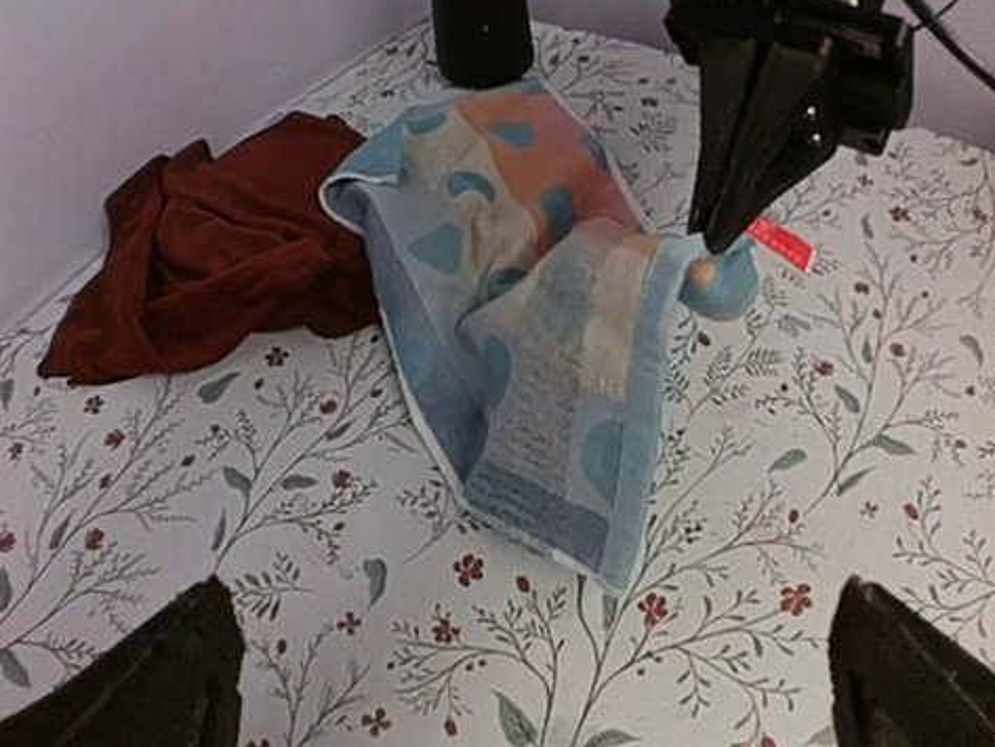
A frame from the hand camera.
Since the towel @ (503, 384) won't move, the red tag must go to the left in the image to meet it.
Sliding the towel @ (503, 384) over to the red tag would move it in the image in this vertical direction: up.
